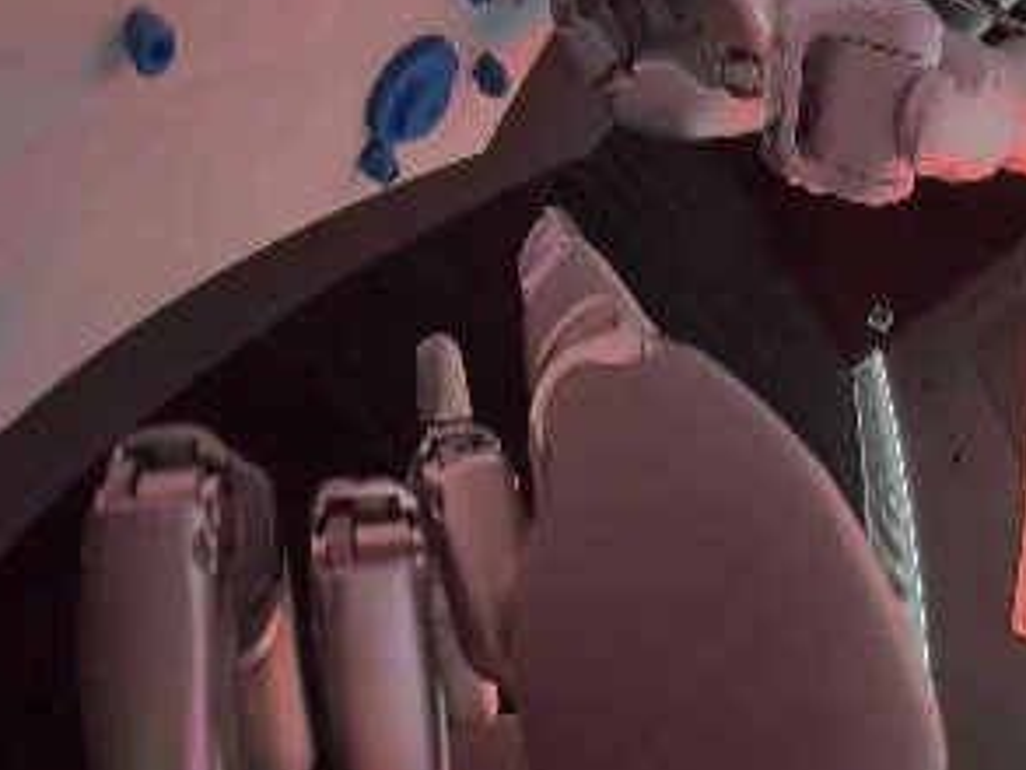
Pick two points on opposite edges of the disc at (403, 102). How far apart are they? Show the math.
True span: about 5.8 cm
Edge pixels: (374, 133), (453, 53)
Span in the image = sqrt((453 - 374)^2 + (133 - 53)^2) = 112 px
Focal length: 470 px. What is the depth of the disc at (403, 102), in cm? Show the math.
Distance = focal length * true span / span in the image = 470 * 5.8 / 112 = 24.3 cm
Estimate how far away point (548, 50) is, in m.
0.35
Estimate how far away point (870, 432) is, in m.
2.05
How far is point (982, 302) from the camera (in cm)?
186.7
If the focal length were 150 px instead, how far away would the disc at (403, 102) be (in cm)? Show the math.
Distance = focal length * true span / span in the image = 150 * 5.8 / 112 = 7.8 cm
